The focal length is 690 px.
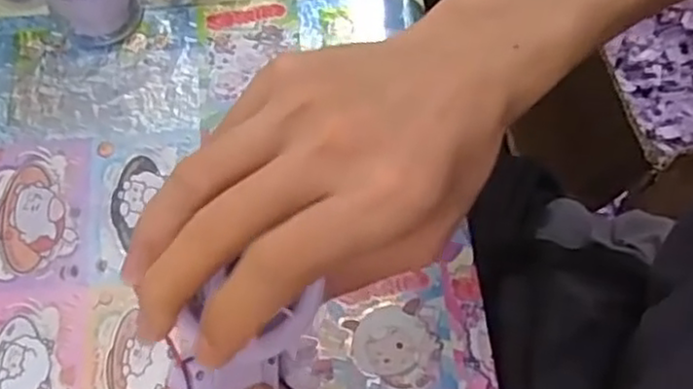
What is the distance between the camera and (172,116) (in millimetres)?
415

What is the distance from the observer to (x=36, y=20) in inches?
16.78

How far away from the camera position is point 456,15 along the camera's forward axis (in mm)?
263

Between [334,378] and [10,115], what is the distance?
9.83 inches

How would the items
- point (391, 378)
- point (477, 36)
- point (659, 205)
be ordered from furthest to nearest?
point (659, 205) > point (391, 378) > point (477, 36)

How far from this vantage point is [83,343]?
0.366m

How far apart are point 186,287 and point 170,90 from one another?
0.234m

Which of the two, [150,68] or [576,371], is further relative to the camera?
[576,371]

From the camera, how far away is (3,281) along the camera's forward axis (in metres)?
0.372

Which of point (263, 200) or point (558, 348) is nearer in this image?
point (263, 200)

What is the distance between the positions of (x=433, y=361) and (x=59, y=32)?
304 mm

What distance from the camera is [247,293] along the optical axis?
0.192 m

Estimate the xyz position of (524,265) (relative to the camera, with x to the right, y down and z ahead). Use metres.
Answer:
(0.124, 0.050, 0.513)

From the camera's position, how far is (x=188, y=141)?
0.410m

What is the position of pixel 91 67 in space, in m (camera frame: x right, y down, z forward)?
(-0.163, -0.081, 0.421)

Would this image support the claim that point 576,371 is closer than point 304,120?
No

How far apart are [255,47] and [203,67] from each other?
3.6 centimetres

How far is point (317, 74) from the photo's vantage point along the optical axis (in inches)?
9.24

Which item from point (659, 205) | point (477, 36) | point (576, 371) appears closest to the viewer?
point (477, 36)

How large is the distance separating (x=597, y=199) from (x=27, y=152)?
1.660ft

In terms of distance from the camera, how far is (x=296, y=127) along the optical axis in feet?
0.718

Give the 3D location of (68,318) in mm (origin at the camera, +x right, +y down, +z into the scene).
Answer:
(-153, 68, 370)

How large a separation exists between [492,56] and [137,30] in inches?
10.41
